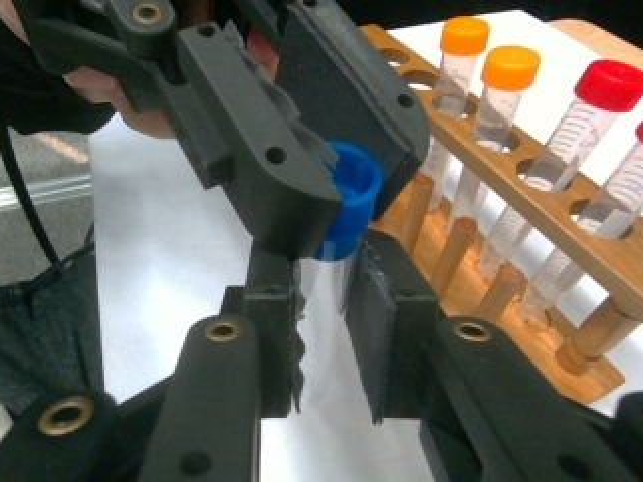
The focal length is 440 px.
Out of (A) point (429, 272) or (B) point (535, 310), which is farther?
(A) point (429, 272)

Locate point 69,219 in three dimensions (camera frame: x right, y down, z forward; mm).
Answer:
(-687, -58, 1126)

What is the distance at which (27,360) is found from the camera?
265 millimetres

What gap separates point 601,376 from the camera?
0.711 feet

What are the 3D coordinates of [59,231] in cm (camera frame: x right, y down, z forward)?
(-69.7, -2.4, 109.6)

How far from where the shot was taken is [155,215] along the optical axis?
28.6 centimetres

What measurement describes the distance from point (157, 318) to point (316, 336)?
16.3 cm

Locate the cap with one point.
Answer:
[354,195]

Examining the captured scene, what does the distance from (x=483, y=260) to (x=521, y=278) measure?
6.6cm

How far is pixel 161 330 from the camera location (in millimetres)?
230

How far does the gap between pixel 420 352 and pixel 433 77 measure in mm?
217

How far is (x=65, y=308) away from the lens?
297mm

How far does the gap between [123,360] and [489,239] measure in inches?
7.88

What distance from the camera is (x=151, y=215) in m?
0.29

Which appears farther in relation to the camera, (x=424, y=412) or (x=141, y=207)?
(x=141, y=207)

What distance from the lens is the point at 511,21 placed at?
1.708ft

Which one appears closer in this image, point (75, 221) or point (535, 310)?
point (535, 310)

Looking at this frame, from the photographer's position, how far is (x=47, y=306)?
0.30 metres
